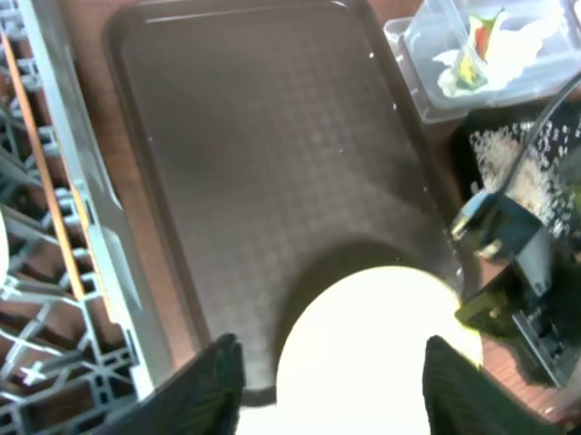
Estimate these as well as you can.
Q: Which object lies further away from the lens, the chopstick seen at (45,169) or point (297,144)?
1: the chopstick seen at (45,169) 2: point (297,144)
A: 2
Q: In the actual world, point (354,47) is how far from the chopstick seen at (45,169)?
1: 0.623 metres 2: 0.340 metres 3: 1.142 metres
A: 2
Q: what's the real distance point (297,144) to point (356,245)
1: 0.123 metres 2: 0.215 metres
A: 1
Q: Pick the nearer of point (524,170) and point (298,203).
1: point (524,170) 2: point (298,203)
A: 2
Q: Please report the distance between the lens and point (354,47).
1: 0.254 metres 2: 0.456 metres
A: 2
